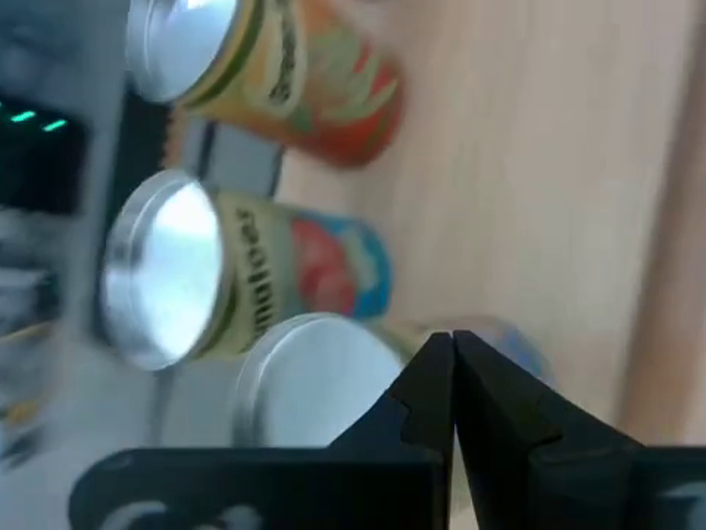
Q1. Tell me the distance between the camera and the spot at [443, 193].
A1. 22 centimeters

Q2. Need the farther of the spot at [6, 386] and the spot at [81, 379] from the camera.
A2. the spot at [6, 386]

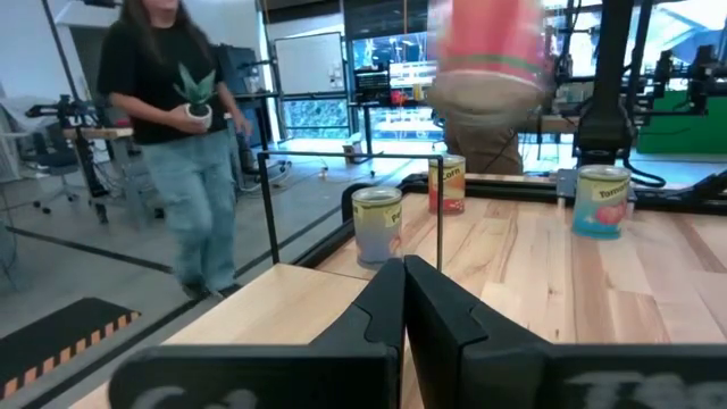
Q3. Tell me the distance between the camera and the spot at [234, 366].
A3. 4 centimeters

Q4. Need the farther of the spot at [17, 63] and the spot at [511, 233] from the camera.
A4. the spot at [17, 63]

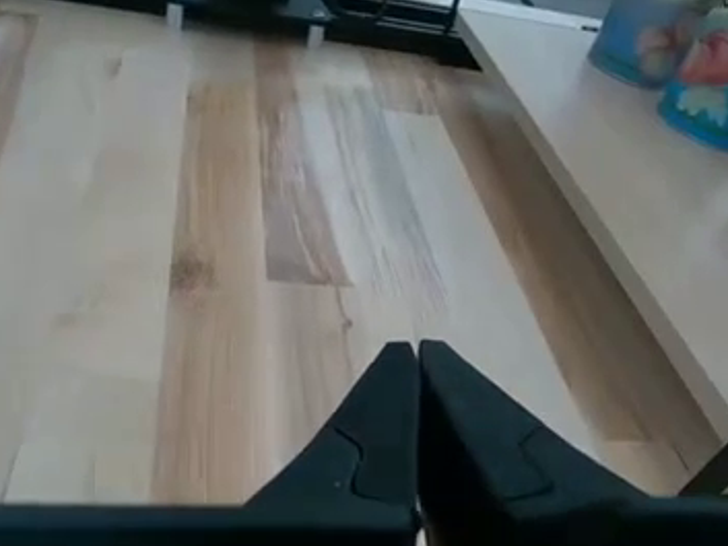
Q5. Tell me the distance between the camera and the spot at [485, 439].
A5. 7 centimeters

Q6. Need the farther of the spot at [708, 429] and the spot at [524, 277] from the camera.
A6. the spot at [524, 277]

